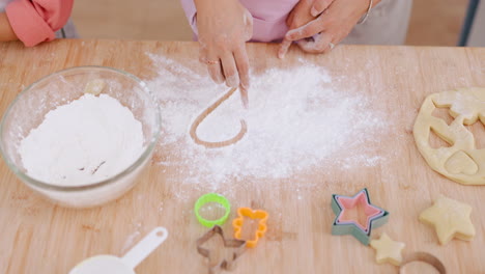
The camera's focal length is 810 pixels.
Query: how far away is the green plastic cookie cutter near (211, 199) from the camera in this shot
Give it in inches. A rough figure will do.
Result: approx. 45in
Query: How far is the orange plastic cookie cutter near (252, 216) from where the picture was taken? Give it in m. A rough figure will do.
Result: approx. 1.11m
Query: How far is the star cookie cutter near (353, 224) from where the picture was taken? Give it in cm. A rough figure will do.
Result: approx. 108cm
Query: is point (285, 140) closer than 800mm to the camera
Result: no
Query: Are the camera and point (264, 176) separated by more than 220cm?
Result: no
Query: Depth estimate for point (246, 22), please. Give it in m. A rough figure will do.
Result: approx. 1.24m
